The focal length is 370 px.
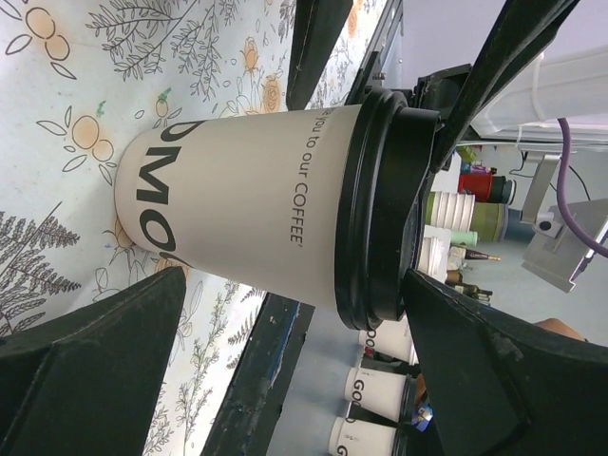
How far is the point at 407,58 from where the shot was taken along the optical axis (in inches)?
28.84

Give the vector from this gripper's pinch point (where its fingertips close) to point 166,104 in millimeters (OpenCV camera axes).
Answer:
(-61, -79, 28)

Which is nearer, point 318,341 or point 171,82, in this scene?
point 171,82

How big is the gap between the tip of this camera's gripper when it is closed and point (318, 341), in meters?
0.349

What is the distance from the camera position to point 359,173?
0.101m

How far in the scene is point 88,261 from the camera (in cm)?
15.0

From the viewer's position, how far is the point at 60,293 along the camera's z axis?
0.140m

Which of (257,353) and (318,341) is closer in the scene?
(257,353)

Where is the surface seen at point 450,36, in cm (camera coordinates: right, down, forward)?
(28.2, -35.6, 67.4)

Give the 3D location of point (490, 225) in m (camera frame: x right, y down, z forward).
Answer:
(1.407, -0.042, 2.684)

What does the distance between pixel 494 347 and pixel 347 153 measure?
0.060m

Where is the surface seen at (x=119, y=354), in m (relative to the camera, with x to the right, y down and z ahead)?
(-0.046, 0.032, 0.096)

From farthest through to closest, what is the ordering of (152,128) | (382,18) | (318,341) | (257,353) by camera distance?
(382,18), (318,341), (257,353), (152,128)

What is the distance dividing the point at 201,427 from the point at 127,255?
143 mm

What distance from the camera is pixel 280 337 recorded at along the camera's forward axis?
354 millimetres

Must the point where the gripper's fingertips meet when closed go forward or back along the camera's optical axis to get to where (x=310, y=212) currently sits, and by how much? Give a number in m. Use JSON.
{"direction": "back", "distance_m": 0.042}

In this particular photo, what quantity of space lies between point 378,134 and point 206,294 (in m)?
0.163

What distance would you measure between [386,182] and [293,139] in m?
0.034

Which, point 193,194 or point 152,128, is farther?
point 152,128

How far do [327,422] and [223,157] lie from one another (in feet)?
1.881

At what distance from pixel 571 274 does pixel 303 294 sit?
77.6cm

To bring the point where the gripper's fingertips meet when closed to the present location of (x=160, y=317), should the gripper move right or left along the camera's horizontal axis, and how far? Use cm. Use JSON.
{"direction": "left", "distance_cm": 4.4}

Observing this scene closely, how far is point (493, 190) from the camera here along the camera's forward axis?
287.3 centimetres

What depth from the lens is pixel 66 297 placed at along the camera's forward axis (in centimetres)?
14.3

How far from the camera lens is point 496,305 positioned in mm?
2593

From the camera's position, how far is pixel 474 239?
265.6cm

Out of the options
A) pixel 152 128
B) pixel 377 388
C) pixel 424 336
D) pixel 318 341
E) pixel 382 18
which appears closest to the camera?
pixel 424 336
